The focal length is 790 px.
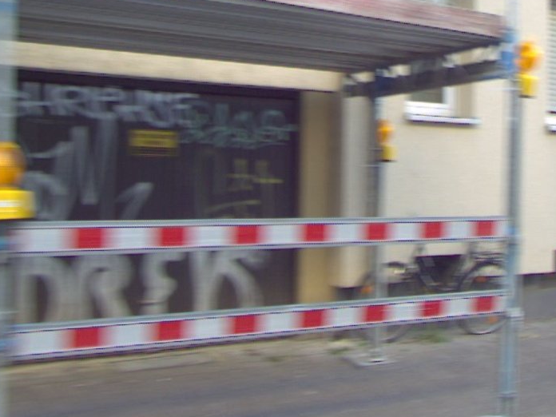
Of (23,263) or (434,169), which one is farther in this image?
(434,169)

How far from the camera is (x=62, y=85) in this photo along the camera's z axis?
5.93 m

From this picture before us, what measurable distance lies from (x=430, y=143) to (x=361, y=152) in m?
0.79

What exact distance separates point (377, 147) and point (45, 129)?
256 cm

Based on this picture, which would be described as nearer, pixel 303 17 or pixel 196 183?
pixel 303 17

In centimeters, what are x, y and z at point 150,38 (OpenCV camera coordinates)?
(-89, -114, 547)

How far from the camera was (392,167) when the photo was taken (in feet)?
23.2

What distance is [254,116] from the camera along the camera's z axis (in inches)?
263

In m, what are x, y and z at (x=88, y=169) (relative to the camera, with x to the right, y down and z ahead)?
(-1.45, -0.28, 6.05)

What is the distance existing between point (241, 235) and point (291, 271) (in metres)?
2.91

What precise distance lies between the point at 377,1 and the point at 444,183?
175 centimetres

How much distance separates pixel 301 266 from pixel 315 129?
115 cm

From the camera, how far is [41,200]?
5899mm

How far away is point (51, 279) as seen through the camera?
593cm

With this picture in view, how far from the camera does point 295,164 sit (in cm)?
681

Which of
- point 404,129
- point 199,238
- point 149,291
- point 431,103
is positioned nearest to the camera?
point 199,238

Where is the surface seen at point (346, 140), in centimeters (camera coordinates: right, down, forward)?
(60, -56, 681)

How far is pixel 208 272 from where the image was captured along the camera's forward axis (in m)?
6.57

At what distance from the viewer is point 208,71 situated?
6349 millimetres

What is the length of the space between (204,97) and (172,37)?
790mm

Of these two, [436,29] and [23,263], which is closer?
[436,29]

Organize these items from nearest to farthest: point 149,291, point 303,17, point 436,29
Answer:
point 303,17, point 436,29, point 149,291

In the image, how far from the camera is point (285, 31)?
500cm
